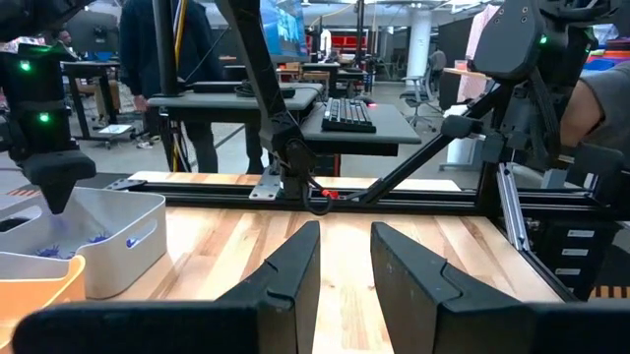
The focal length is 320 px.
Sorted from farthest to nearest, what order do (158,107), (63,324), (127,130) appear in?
(127,130), (158,107), (63,324)

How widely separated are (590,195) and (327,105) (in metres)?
0.774

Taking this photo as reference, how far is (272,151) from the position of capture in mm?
553

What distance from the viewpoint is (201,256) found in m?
0.465

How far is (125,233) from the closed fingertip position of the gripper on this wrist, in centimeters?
36.2

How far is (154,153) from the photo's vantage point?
3.608 meters

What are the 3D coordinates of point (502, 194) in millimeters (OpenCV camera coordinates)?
(312, 24, 535)

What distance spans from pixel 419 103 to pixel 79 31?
4.240m

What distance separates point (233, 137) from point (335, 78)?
4.770 feet

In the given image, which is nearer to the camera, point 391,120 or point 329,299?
point 329,299

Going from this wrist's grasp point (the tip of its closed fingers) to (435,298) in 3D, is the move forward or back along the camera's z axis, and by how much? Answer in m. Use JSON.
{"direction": "back", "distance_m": 0.049}

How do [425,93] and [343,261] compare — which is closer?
[343,261]

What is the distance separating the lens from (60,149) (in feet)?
1.274

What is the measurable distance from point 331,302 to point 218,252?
0.631 feet

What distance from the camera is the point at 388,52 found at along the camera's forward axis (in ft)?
15.055

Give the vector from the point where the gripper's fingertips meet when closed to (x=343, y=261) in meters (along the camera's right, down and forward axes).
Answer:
(0.026, 0.097, 0.349)

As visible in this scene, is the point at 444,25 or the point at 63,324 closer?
the point at 63,324

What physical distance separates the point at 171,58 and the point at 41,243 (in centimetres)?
65.1

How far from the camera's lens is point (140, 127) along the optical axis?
4303mm

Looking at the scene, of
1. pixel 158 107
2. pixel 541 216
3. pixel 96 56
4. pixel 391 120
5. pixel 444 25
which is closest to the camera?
pixel 541 216

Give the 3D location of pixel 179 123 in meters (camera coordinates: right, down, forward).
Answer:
(-0.449, -0.185, 1.034)

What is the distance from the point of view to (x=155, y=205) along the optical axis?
461mm

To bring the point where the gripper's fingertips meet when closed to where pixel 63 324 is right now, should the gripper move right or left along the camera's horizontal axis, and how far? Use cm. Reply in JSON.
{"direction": "left", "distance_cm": 3.9}

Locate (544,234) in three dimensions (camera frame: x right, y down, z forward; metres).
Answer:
(0.417, 0.100, 0.580)

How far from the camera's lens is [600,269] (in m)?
0.598

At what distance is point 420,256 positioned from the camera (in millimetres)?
78

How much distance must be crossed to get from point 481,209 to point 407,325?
22.81 inches
